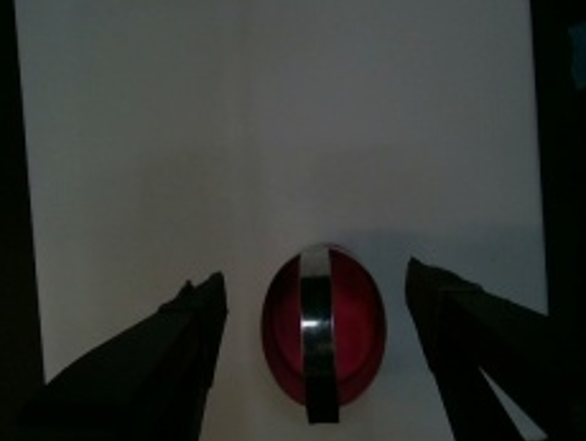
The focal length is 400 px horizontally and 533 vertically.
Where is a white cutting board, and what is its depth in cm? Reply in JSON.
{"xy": [235, 95], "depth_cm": 19.2}
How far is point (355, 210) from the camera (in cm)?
18.9
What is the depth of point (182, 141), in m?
0.196
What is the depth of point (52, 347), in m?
0.205
